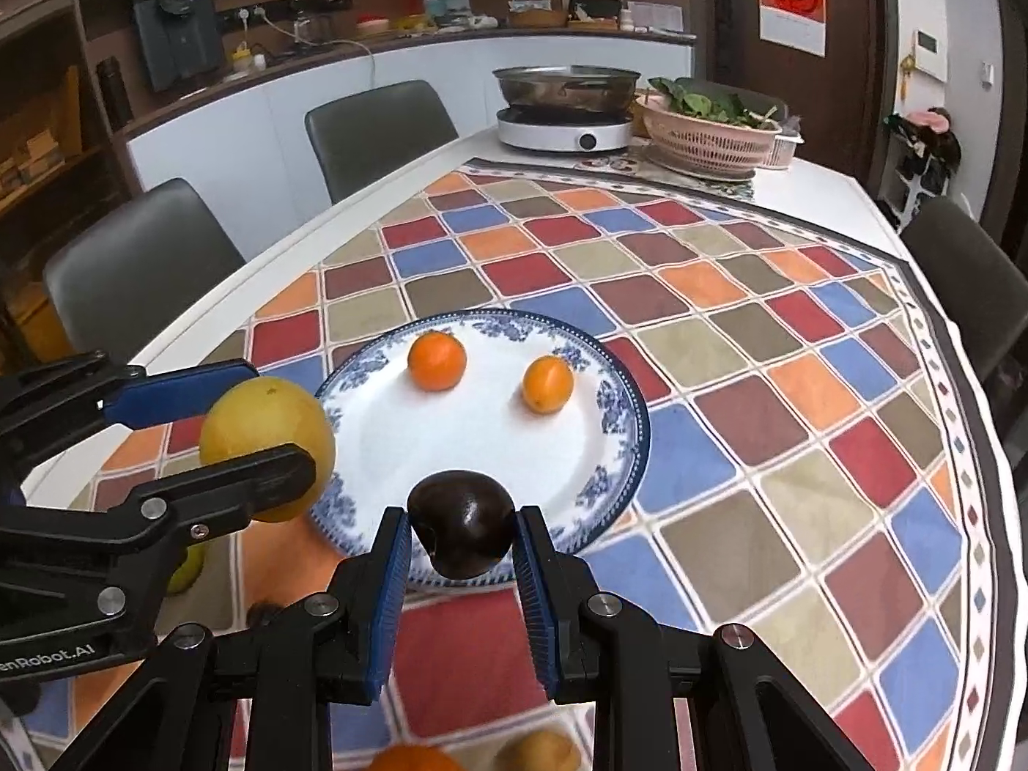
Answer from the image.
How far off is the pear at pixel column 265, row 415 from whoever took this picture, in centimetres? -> 12.7 centimetres
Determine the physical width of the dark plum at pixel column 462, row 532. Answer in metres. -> 0.026 metres
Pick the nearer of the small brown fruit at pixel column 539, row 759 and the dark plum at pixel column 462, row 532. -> the dark plum
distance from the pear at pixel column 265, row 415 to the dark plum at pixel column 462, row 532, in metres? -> 0.068 metres
